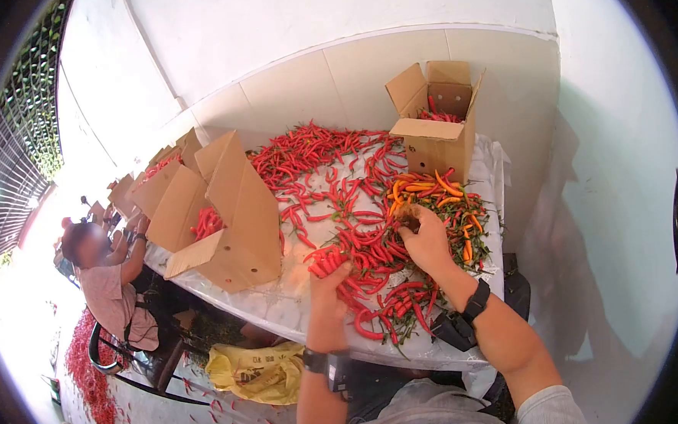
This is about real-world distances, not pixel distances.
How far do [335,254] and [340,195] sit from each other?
28.5 cm

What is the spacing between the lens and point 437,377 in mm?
381

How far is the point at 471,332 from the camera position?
0.271 meters

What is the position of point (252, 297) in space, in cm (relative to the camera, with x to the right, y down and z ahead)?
(-19.5, 19.2, 48.2)

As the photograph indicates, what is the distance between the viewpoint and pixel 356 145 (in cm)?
78.9

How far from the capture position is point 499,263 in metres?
0.363

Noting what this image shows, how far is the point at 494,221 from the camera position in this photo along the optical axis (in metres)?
0.432

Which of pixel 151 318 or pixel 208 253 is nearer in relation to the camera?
pixel 208 253

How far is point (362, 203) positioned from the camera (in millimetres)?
588

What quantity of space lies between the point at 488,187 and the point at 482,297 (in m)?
0.350

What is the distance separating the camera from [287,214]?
636 millimetres

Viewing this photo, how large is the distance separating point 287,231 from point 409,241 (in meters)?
0.350

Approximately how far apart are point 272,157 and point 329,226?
461 mm

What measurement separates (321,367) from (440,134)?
1.442ft

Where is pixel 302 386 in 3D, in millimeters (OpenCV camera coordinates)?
(-58, 283, 301)

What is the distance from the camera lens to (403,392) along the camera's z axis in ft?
1.204

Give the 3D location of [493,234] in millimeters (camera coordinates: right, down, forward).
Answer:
(322, 44, 411)

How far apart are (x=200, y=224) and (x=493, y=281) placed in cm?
59.9

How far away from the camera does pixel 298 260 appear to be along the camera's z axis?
520 mm
